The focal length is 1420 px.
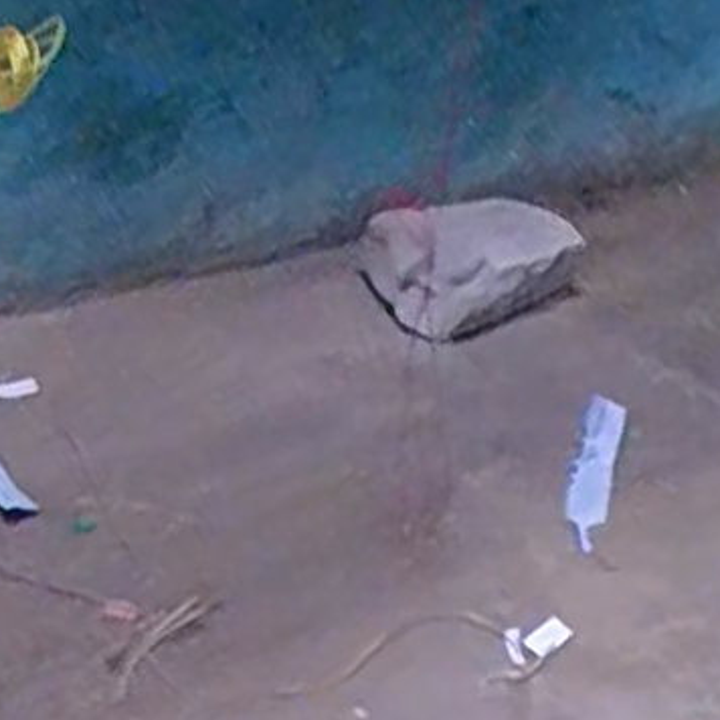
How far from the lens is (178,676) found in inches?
36.96

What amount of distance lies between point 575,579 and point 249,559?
24.5 cm

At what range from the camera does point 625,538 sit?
1.123 meters

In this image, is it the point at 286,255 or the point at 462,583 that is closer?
the point at 462,583

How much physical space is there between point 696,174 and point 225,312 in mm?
567

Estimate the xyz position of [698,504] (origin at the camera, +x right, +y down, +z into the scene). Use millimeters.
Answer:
(276, 118, 1161)

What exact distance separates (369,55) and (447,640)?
54.6cm

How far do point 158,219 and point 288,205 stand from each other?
12.6 cm

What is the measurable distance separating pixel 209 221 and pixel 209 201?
0.079ft

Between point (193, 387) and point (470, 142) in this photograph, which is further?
point (470, 142)

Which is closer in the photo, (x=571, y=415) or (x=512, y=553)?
(x=512, y=553)

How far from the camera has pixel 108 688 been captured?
929mm

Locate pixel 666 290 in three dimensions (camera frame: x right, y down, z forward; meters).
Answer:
(0.301, -0.069, 1.390)

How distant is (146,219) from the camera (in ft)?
4.265

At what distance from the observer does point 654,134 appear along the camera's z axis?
147.6 cm

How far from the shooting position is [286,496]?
109.6 centimetres

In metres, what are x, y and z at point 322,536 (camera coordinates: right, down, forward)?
(-0.028, 0.131, 1.056)

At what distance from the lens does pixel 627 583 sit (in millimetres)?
1080

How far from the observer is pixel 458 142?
1395mm

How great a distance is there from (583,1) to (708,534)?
531 mm

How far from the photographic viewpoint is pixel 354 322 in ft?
4.177

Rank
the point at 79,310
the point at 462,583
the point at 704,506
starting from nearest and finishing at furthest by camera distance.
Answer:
the point at 462,583 < the point at 704,506 < the point at 79,310

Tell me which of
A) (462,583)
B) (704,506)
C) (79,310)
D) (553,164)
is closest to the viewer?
(462,583)
